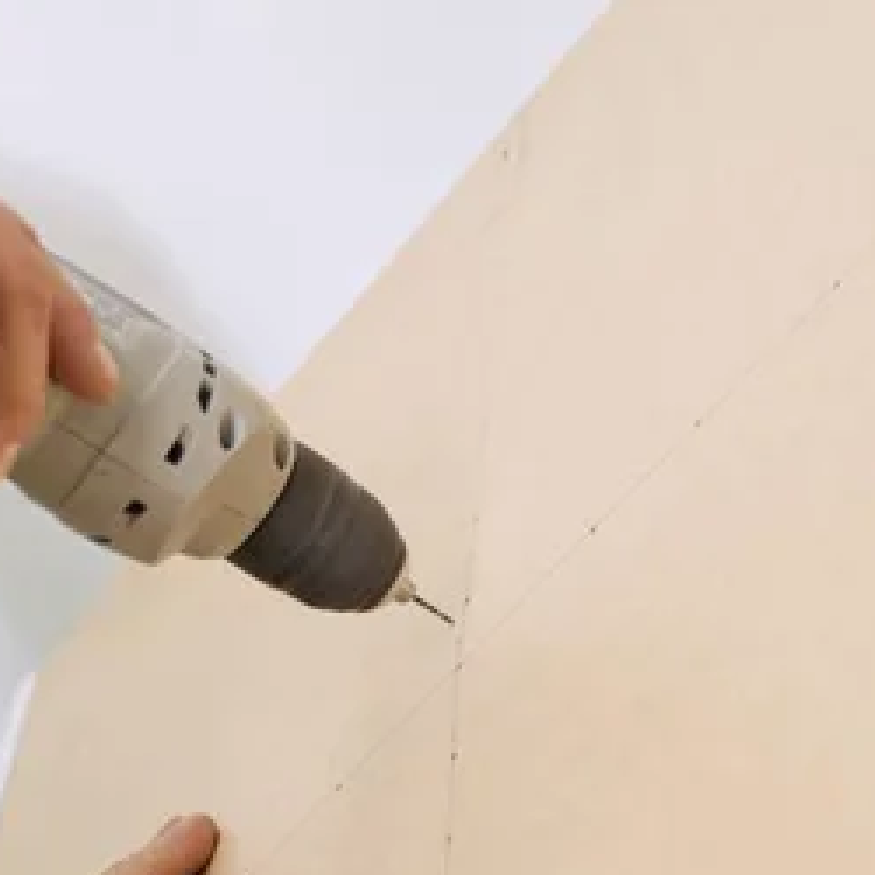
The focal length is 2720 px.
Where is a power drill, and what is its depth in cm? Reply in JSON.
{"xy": [85, 449], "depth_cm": 90.6}
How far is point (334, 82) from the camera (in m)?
1.211
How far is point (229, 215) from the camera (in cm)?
125.9
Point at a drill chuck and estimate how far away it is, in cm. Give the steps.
Pixel: (327, 540)
Edges: (278, 498), (397, 600)
Size in pixels = sqrt((397 - 278)^2 + (600 - 498)^2) = 157 px
Actual size ≈ 5.5 cm
Distance from the camera = focal length * actual size / size in pixels = 2720 * 5.5 / 157 = 95.3 cm
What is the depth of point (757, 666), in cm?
82.1
